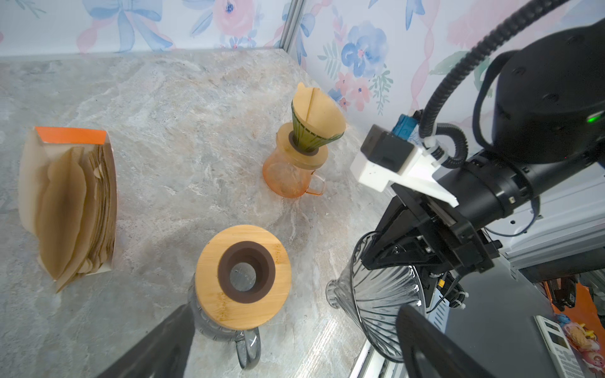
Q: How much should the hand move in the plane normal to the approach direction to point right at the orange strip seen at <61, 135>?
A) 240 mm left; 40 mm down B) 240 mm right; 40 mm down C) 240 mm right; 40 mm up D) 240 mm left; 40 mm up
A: D)
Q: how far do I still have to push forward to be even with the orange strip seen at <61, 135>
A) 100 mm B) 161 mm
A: B)
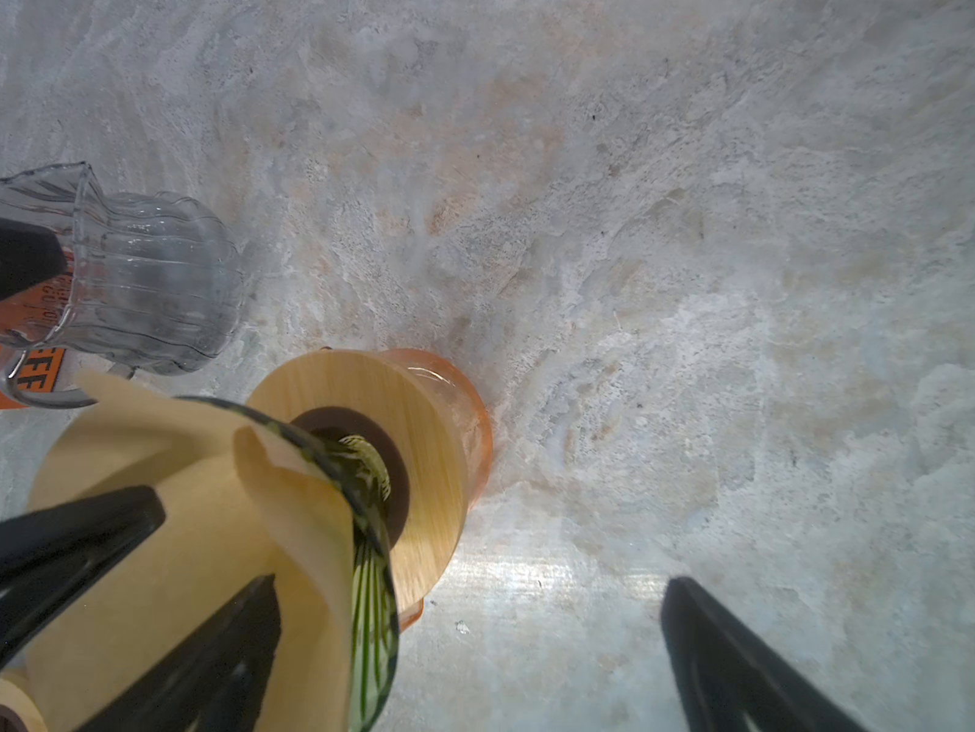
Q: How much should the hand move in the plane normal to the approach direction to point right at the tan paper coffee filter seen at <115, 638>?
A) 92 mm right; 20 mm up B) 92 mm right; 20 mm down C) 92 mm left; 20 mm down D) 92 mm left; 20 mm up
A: C)
